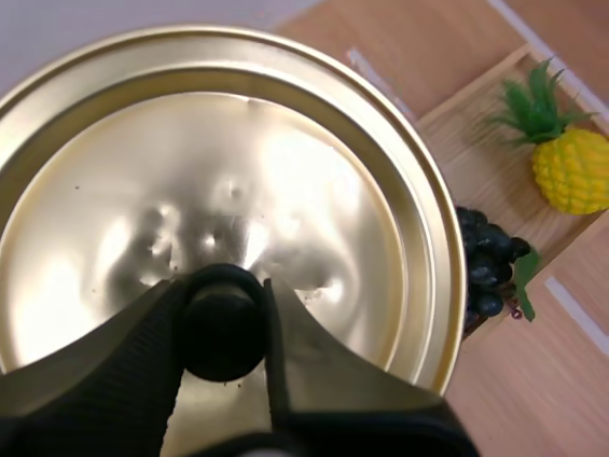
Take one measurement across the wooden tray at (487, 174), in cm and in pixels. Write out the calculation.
Real size ≈ 15.9 cm
Opposite edges: (473, 82), (561, 251)
Size in the image = √((561 − 473)² + (251 − 82)²) = 191 px
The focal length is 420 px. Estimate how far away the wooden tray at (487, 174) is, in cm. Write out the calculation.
Depth = focal length × real size ÷ size in the image = 420 × 15.9 ÷ 191 = 35.0 cm
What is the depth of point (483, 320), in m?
0.311
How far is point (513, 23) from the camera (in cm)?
41.5
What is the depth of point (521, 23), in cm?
41.6
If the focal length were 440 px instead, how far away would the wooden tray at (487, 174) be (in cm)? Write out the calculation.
Depth = focal length × real size ÷ size in the image = 440 × 15.9 ÷ 191 = 36.6 cm
